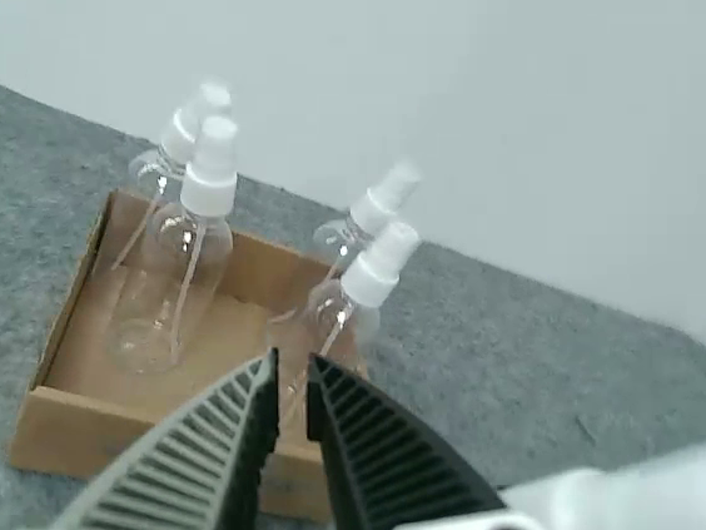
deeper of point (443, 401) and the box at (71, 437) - point (443, 401)
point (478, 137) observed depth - 618 mm
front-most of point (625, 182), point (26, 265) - point (26, 265)
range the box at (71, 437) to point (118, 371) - 95 mm
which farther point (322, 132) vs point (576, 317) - point (576, 317)
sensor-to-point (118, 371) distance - 378 mm
